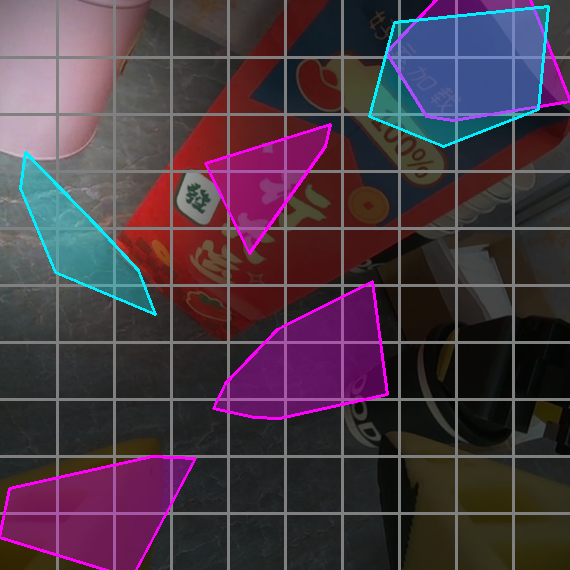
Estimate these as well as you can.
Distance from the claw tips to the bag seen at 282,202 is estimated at 168 mm.
